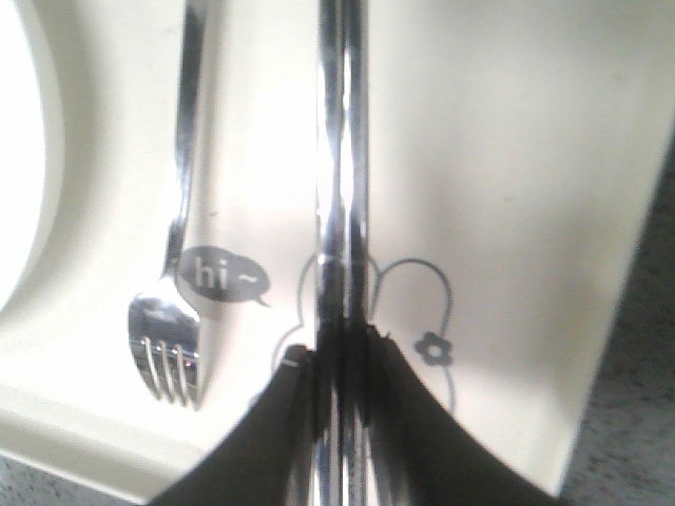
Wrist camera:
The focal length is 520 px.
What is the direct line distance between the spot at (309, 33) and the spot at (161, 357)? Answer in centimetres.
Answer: 11.1
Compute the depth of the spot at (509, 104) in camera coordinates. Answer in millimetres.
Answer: 143
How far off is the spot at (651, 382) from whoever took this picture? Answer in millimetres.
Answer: 152
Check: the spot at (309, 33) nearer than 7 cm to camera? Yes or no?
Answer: no
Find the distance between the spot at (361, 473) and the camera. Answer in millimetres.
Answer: 106
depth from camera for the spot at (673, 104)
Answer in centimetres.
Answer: 13.4
